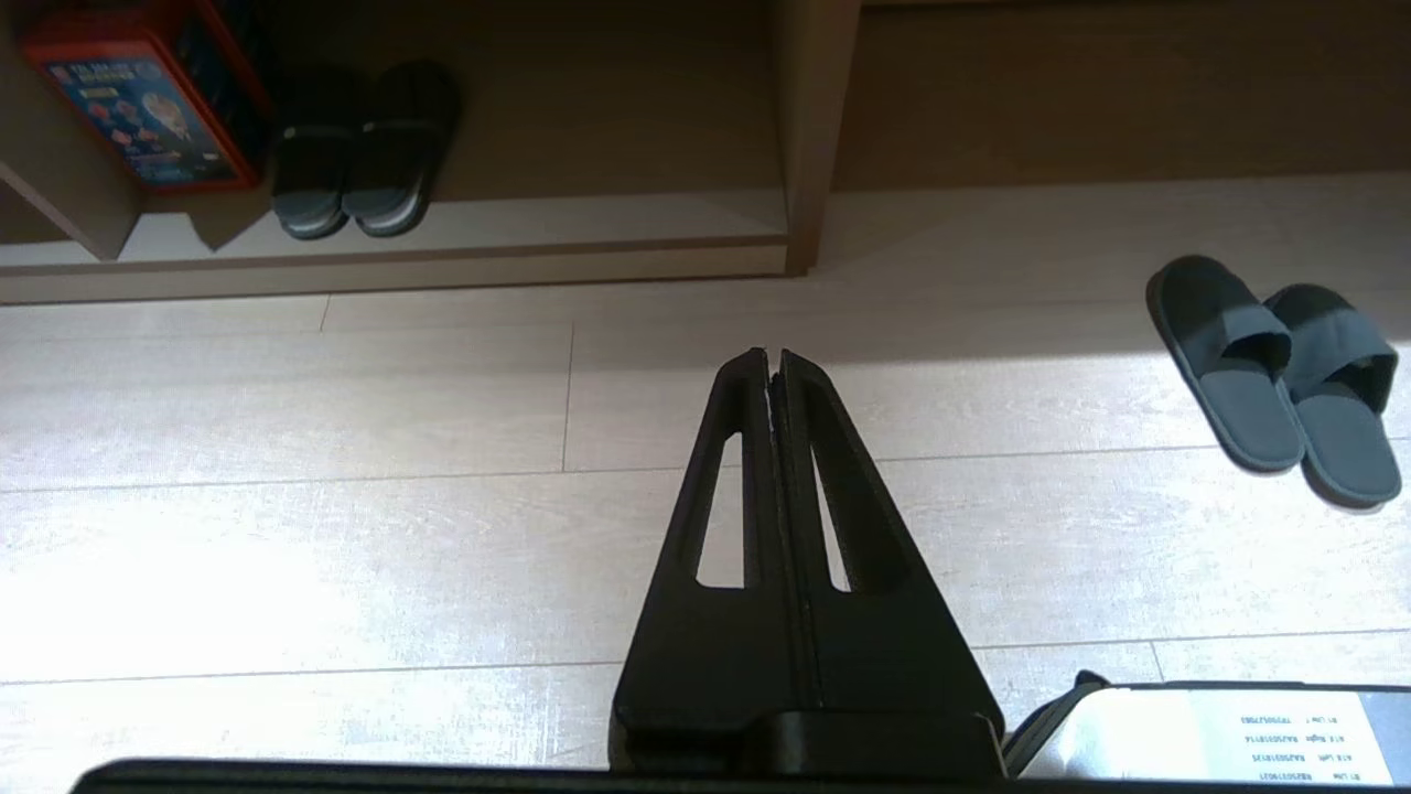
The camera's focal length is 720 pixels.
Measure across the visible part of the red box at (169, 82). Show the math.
Real size ~ 16.4 cm
Endpoints: (106, 140), (215, 41)
Apparent size = sqrt((215 - 106)**2 + (140 - 41)**2) = 147 px
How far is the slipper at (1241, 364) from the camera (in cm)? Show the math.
Real size ~ 26.0 cm
Endpoints: (1183, 258), (1296, 463)
Apparent size = sqrt((1296 - 1183)**2 + (463 - 258)**2) = 234 px
Distance from the camera = focal length * real size / apparent size = 720 * 26.0 / 234 = 80.0 cm
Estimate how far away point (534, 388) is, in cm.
82.0
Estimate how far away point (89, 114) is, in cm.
77.0
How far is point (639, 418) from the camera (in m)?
0.80
